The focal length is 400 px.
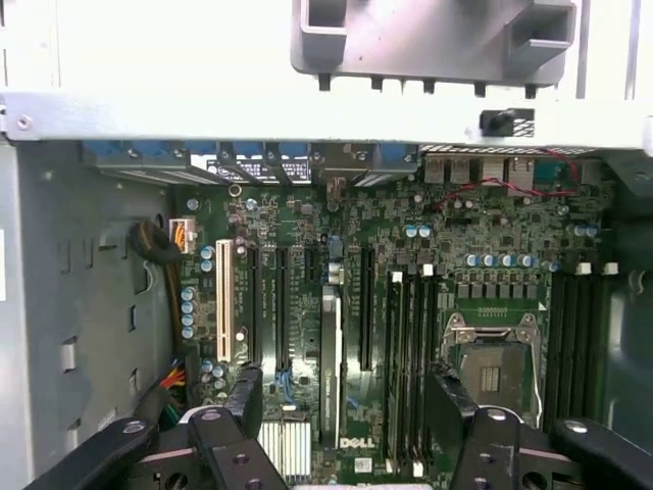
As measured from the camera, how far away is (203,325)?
0.963 feet

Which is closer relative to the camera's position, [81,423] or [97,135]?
[97,135]

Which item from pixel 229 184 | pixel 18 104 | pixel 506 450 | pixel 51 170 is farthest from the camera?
pixel 229 184

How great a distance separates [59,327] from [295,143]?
0.124 meters

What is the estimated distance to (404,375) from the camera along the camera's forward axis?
30.0 centimetres

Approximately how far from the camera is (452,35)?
298 mm

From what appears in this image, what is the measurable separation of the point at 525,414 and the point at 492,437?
0.260 meters

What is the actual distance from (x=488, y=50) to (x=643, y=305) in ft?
0.705

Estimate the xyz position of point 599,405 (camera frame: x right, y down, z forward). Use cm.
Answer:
(21.2, 12.1, 30.7)

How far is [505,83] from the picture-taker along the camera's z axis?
0.999ft

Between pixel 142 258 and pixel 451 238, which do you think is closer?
pixel 142 258

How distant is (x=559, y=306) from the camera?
30.0 cm

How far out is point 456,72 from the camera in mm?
301

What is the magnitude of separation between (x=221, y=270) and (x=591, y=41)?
1.088ft

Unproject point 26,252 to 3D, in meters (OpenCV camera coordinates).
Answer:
(-0.110, 0.001, 0.145)

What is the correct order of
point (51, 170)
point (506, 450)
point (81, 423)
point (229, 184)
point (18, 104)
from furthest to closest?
point (229, 184)
point (81, 423)
point (51, 170)
point (18, 104)
point (506, 450)

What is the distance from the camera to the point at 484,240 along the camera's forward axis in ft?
0.968

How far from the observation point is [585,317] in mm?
302

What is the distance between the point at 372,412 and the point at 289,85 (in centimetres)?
25.5

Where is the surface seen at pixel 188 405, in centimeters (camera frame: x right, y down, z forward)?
(-9.5, 10.8, 27.6)

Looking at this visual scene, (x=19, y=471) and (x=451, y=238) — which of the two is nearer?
(x=19, y=471)

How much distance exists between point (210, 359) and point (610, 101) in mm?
274

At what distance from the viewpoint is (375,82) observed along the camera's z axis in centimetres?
30.2
